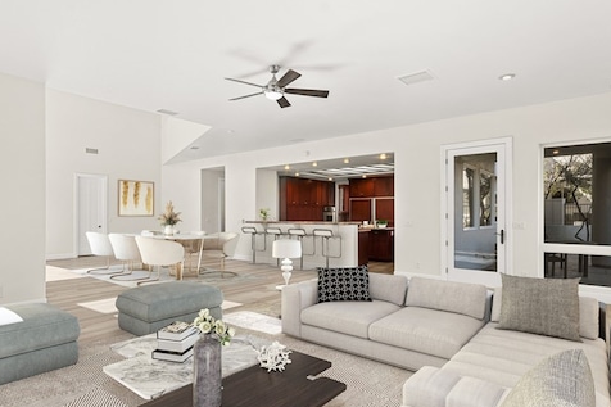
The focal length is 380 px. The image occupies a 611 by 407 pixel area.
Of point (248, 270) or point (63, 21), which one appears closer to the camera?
point (63, 21)

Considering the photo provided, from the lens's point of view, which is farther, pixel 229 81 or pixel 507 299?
pixel 229 81

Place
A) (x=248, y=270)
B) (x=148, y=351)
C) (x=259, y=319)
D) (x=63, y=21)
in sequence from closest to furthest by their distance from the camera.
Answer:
(x=148, y=351)
(x=63, y=21)
(x=259, y=319)
(x=248, y=270)

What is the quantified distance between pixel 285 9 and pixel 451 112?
3.98m

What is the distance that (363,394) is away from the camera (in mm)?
2566

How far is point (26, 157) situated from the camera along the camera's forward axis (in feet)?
14.7

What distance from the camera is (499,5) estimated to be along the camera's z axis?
3.14 metres

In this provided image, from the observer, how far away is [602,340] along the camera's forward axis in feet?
8.85

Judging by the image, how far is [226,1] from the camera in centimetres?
295

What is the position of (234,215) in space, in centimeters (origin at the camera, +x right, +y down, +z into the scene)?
(-195, 32, 1006)

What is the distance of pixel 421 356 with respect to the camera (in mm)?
2847

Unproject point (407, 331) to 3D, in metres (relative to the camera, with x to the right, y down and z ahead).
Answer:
(0.76, 0.98, 2.91)

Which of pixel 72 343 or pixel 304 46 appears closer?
pixel 72 343

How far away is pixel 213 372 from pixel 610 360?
2.46 m

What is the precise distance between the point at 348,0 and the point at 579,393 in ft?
9.38

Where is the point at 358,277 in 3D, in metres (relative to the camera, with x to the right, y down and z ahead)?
(0.50, 0.72, 3.69)

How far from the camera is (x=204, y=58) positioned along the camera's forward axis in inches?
159

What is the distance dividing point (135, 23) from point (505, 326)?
3.84 metres

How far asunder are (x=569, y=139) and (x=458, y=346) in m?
4.34

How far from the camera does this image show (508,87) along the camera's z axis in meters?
5.10

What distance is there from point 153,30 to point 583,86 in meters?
5.14

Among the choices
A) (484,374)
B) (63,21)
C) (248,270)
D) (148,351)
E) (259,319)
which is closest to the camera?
(484,374)

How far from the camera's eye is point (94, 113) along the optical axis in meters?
10.0
